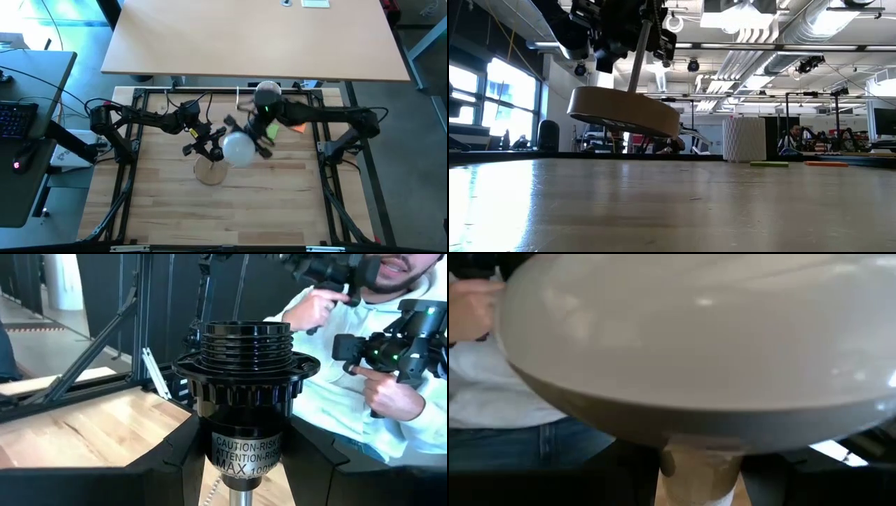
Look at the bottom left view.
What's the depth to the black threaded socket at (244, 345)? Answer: 76 mm.
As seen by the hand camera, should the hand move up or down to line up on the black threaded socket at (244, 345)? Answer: Up.
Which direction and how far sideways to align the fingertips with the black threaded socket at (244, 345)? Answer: 4 mm to the left.
